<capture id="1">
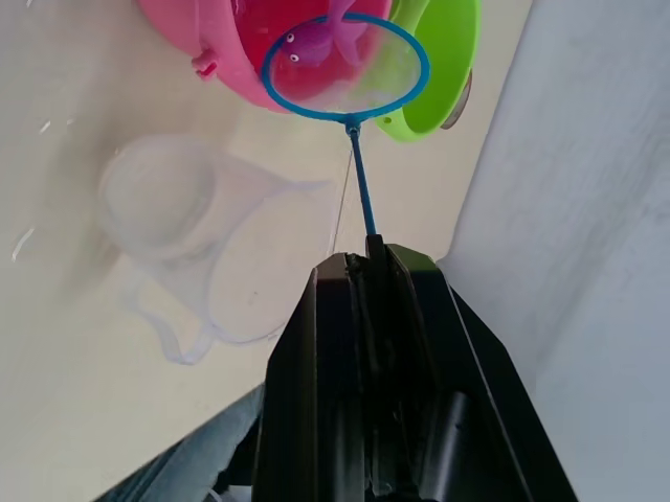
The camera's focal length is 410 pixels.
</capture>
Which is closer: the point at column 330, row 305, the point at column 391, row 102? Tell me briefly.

The point at column 330, row 305 is nearer.

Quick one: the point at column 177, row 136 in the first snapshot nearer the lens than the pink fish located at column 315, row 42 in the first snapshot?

No.

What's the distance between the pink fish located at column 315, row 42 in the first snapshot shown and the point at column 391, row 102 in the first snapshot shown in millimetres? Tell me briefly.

Roughly 41mm in a straight line.

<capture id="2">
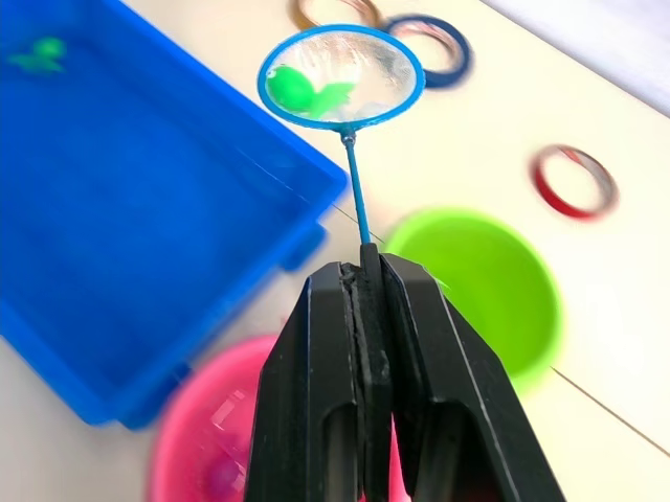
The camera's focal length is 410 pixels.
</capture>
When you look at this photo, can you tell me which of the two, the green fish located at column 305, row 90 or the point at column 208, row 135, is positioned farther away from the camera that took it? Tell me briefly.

Looks like the point at column 208, row 135.

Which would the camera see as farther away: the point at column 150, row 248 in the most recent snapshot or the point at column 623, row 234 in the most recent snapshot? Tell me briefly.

The point at column 623, row 234 in the most recent snapshot is deeper.

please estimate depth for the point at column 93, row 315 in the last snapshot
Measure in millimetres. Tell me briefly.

Close to 256mm.

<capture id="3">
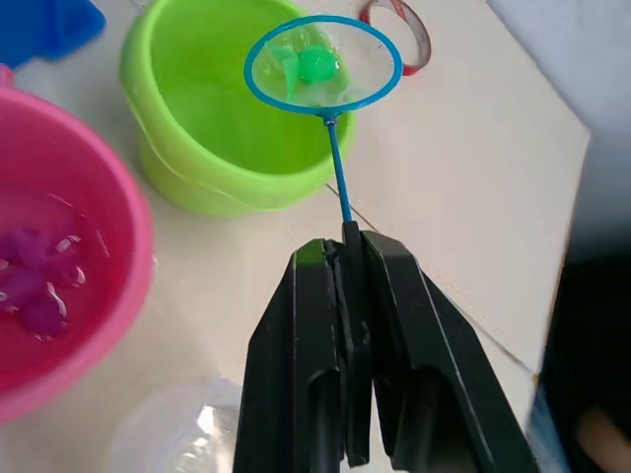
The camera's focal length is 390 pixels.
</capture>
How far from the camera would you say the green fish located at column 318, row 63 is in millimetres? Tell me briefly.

That's 187mm.

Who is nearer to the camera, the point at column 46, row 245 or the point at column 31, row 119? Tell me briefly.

the point at column 31, row 119

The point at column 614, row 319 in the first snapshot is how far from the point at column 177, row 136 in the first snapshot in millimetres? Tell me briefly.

The distance is about 756mm.

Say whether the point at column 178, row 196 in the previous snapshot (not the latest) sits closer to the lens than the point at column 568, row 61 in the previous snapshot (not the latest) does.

Yes.

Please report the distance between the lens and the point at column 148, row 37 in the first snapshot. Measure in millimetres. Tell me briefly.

I'd say 180mm.

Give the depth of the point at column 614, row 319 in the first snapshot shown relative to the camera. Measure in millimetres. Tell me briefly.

It's about 690mm away.

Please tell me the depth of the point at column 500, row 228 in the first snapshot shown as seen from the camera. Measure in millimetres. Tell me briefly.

Around 766mm.

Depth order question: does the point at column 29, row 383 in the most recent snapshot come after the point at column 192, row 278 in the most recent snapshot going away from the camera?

No.

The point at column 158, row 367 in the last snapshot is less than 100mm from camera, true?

No.

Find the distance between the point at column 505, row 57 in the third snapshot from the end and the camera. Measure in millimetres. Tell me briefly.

Its depth is about 545mm.

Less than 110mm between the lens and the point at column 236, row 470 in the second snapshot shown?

No.

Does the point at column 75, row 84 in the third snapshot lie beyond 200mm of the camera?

Yes.

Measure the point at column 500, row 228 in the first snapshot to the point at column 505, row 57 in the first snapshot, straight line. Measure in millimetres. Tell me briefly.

Estimated: 323mm.

